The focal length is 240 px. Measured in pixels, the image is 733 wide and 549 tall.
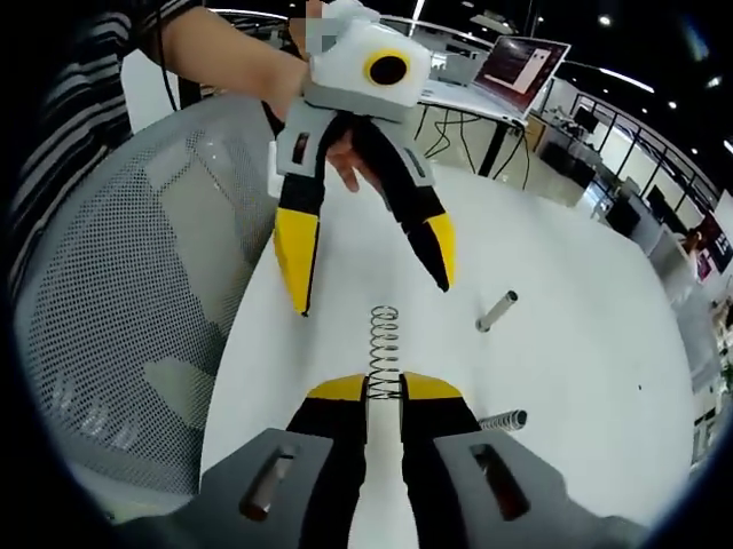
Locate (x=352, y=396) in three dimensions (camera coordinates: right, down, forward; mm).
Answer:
(-9, 50, 87)

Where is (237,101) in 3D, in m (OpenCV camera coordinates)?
(-0.174, -0.214, 0.212)

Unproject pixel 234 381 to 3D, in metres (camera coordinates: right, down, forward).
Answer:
(-0.115, 0.090, 0.158)

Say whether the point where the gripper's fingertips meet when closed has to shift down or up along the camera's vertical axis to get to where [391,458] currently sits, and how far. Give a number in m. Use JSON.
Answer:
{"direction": "down", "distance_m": 0.078}

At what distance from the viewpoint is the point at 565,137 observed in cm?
284.0

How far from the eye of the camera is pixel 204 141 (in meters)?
0.182

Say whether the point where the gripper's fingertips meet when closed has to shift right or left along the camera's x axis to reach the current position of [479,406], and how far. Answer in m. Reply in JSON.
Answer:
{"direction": "right", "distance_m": 0.085}

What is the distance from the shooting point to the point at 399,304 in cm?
23.1

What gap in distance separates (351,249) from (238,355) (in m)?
0.161

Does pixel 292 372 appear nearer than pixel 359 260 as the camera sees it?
Yes

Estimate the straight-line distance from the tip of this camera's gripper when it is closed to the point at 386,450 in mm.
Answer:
74

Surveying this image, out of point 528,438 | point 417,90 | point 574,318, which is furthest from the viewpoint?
point 574,318

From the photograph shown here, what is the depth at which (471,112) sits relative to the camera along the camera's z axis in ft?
1.250

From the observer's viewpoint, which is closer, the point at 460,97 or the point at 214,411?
the point at 214,411

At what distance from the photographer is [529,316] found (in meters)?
0.243

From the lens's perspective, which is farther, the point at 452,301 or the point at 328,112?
the point at 452,301

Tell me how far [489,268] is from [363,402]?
9.98 inches

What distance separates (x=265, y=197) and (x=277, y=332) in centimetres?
18.1

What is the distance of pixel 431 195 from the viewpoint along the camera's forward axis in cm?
15.3

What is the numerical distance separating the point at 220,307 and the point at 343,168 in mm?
179

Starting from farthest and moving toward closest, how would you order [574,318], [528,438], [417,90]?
1. [574,318]
2. [528,438]
3. [417,90]

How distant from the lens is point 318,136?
0.125 meters

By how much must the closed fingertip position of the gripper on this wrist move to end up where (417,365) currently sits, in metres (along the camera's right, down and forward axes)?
(0.031, 0.019, 0.069)

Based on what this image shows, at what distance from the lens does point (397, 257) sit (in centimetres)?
27.1

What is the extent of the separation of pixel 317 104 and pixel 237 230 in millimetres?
173

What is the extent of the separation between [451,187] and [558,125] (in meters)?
5.024

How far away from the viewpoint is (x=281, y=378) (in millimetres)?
169
